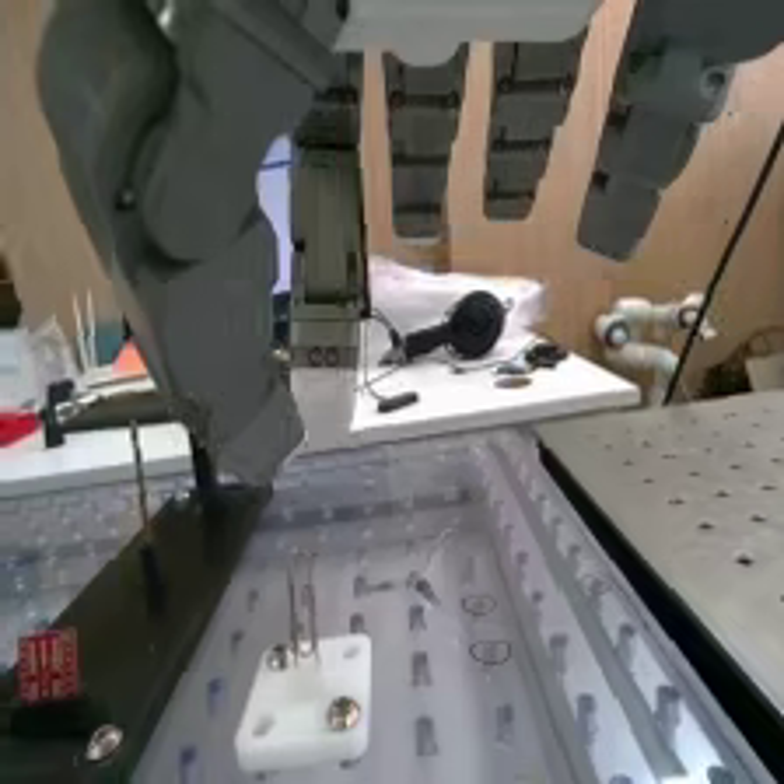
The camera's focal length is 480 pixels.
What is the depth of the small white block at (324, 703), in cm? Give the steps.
Physical span ≈ 4.1 cm
Opposite edges: (246, 703), (369, 703)
Span in pixels = 369 - 246 = 123 px
Distance = focal length * physical span / span in pixels = 480 * 4.1 / 123 = 16.0 cm
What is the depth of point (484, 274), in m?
2.522
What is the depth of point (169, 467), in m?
0.669
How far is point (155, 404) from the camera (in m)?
0.892
